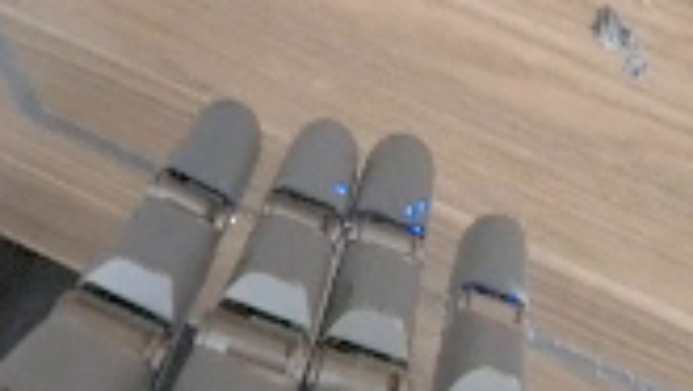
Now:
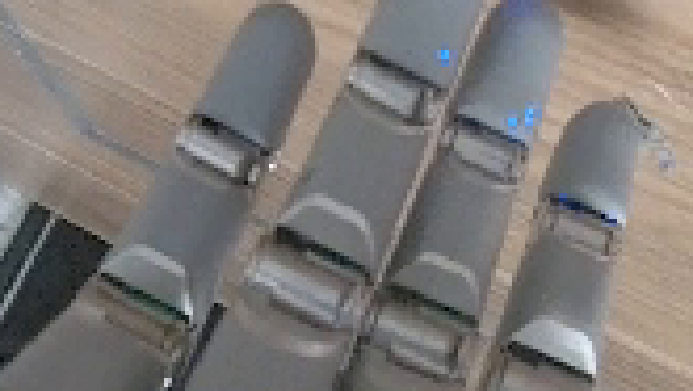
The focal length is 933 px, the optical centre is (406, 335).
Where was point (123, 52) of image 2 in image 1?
[95, 15]
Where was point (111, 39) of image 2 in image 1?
[84, 2]
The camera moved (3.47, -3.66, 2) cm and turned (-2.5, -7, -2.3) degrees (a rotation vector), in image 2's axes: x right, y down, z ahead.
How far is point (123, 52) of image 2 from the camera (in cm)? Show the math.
In image 1: (95, 15)
Lens distortion: small, but non-square pixels can throw off triangulation
Depth ≈ 34.9 cm
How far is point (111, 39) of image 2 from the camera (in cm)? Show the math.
In image 1: (84, 2)
Lens distortion: small, but non-square pixels can throw off triangulation
Depth ≈ 34.4 cm
